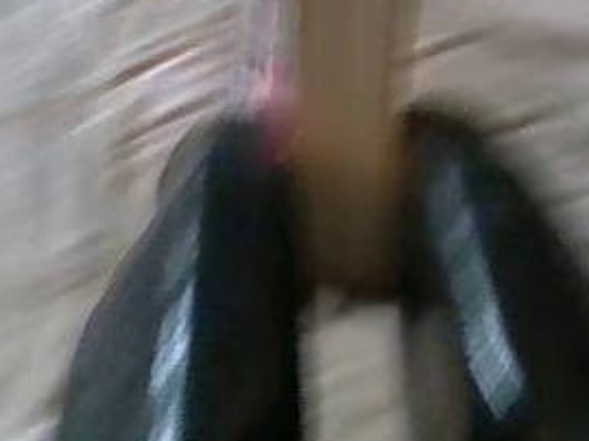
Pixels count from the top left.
I'm trying to figure out if the point at <59, 228> or the point at <334, 33> is closer to the camera. Which?
the point at <334, 33>
I'm trying to figure out if the point at <66, 276> or the point at <134, 267> is closer to the camera. Which?
the point at <134, 267>
I'm trying to figure out if the point at <9, 197> or the point at <467, 267> is closer to the camera. Which?
the point at <467, 267>
depth of the point at <391, 121>
about 8.2 centimeters
The point at <59, 228> from the point at <334, 33>, distance?
about 45.7 centimeters
What is the true 3D distance from the point at <9, 197> to the point at <391, 121>?
about 49.0 centimeters
